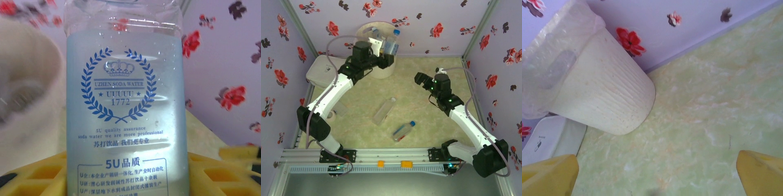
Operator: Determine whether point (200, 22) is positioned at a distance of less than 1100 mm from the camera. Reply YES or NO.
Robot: YES.
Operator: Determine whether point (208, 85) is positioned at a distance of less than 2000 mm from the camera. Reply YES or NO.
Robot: YES.
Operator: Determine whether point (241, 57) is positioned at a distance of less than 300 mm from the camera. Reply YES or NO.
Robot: NO.
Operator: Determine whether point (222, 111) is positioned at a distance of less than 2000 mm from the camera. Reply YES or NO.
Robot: YES.
